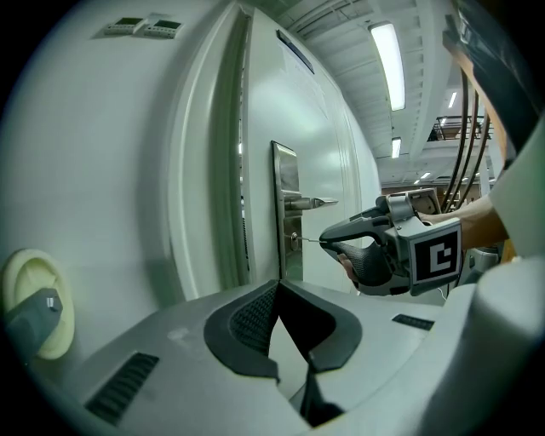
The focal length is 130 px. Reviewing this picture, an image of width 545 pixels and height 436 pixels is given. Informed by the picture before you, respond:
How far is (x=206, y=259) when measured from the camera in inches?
6.99

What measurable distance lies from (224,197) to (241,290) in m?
0.15

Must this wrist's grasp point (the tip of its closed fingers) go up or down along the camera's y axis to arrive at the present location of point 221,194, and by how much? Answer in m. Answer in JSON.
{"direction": "up", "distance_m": 0.090}

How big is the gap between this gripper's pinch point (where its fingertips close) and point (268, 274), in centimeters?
12.1

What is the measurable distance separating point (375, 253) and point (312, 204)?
127mm

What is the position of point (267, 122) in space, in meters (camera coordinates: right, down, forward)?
(-0.015, -0.189, 0.219)

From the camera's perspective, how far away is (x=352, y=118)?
3.293 feet

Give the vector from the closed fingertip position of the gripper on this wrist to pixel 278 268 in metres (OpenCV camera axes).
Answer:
(-0.003, 0.044, 0.126)

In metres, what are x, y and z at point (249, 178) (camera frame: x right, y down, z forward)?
(-0.040, -0.061, 0.193)

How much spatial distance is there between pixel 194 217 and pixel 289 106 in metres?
0.34

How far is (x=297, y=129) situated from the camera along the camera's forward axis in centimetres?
29.5

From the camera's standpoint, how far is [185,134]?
0.486ft

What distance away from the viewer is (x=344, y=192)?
596 millimetres

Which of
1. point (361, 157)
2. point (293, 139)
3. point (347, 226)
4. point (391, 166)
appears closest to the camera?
point (347, 226)

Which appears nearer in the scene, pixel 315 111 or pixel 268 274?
pixel 268 274

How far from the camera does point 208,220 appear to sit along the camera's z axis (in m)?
0.18

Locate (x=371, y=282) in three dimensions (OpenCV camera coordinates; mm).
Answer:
(115, 78, 124)

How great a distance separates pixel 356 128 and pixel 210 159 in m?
1.60

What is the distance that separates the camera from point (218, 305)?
0.215ft

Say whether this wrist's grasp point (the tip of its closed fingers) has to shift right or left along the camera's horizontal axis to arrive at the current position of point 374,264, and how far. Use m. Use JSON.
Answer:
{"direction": "right", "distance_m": 0.122}

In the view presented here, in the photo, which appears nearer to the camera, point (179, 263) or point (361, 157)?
point (179, 263)

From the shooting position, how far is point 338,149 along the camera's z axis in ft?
1.86

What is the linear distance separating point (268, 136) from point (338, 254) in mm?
239

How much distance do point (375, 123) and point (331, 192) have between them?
2311mm

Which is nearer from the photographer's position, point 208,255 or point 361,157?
point 208,255

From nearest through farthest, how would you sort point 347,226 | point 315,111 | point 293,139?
point 347,226 → point 293,139 → point 315,111

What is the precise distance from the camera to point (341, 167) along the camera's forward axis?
0.57 m
